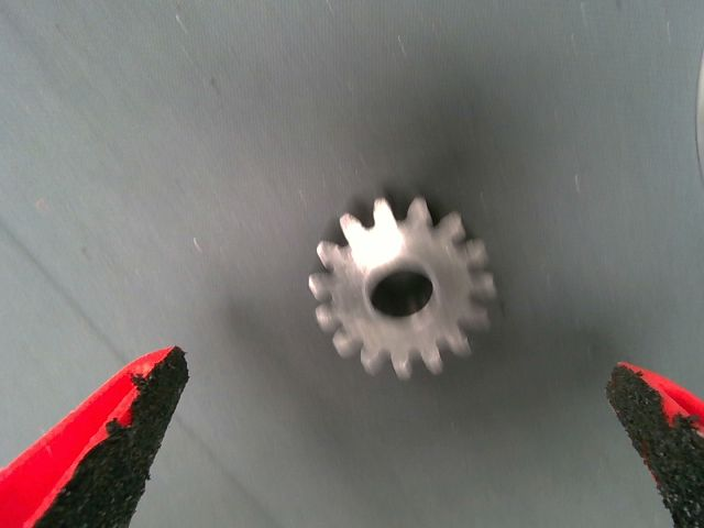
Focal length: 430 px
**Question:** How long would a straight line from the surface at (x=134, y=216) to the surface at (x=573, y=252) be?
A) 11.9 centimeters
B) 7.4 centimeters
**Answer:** A

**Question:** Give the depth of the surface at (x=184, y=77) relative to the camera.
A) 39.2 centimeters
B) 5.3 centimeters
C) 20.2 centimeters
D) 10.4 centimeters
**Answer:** D

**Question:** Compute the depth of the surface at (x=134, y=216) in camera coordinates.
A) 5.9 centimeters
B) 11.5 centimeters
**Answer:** B

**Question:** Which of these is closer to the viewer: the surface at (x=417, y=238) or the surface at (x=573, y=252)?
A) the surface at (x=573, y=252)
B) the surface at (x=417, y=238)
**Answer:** B

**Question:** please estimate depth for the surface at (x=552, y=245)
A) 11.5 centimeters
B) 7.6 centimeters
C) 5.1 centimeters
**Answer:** A

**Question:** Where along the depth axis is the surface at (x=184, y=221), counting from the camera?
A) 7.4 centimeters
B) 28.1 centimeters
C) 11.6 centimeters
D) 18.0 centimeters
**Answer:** C

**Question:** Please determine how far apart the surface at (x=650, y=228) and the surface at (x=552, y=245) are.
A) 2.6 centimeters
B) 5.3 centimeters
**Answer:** A

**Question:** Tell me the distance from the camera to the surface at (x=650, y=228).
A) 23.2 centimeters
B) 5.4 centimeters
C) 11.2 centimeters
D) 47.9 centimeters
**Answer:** C

